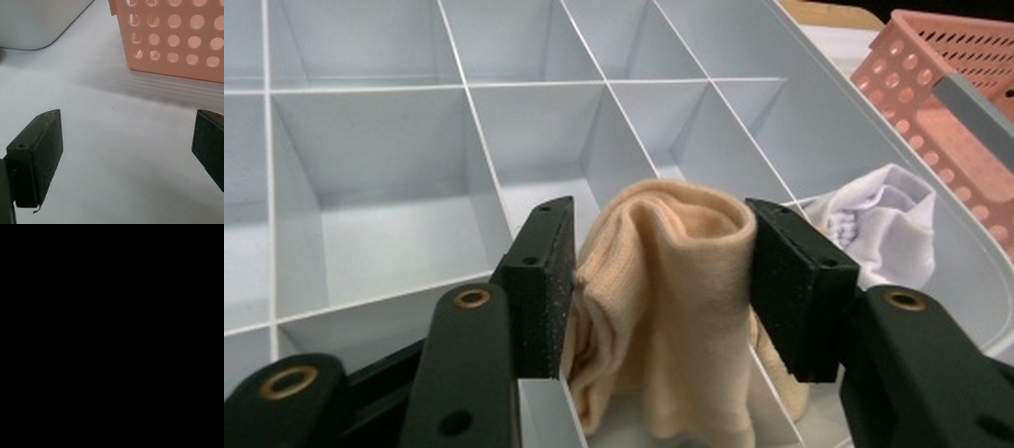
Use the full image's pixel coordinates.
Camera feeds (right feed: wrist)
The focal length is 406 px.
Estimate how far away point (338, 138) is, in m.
0.15
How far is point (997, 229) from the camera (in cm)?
24.8
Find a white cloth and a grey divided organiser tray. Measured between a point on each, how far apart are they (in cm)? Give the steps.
White cloth: at (878, 224), depth ~ 17.4 cm
Grey divided organiser tray: at (364, 140), depth ~ 15.8 cm
Offset across the image ~ 21.5 cm
Depth offset = 17.4 - 15.8 = 1.6 cm
Distance = sqrt(offset across the image**2 + depth offset**2) = sqrt(21.5**2 + 1.6**2) = 21.6 cm
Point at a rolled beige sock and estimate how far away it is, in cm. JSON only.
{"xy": [671, 309], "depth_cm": 9.9}
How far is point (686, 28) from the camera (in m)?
0.27
